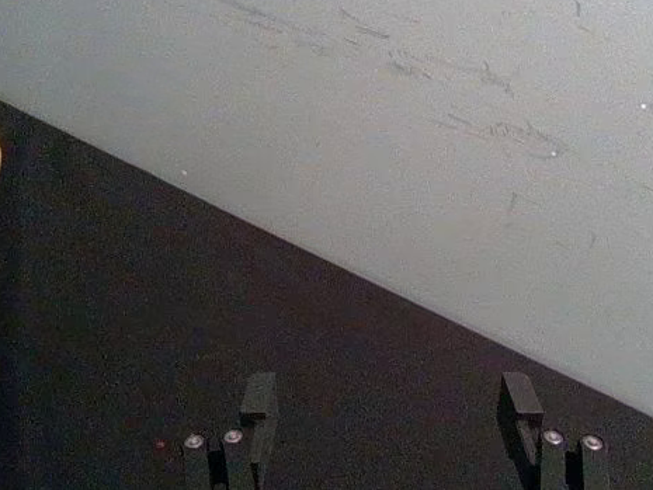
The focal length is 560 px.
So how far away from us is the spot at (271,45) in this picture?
approximately 406 mm
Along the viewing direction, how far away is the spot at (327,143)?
approximately 422 mm
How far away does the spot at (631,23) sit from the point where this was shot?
approximately 322 mm
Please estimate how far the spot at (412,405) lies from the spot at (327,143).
approximately 199 mm
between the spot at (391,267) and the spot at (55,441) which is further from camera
the spot at (391,267)
